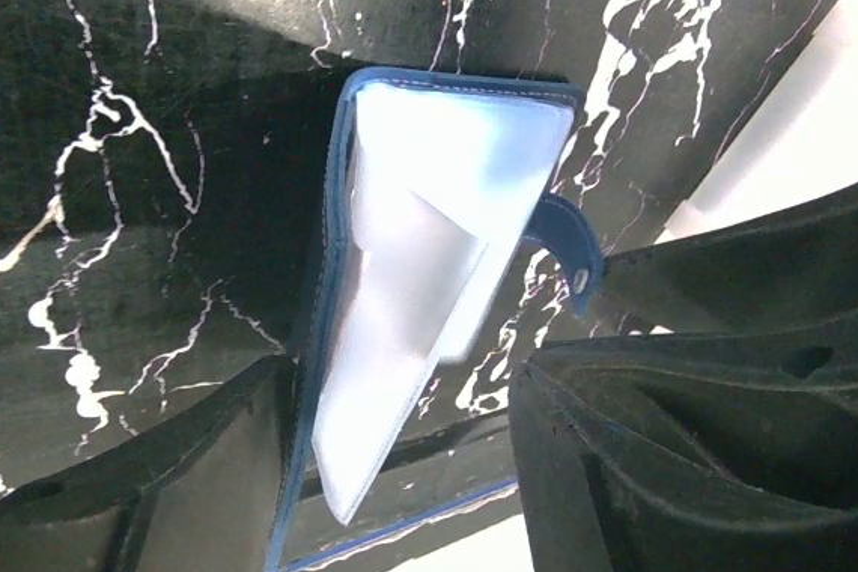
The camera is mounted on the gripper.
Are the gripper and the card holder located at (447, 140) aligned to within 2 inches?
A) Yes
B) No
A
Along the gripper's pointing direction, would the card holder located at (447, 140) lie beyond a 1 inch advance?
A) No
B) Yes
B
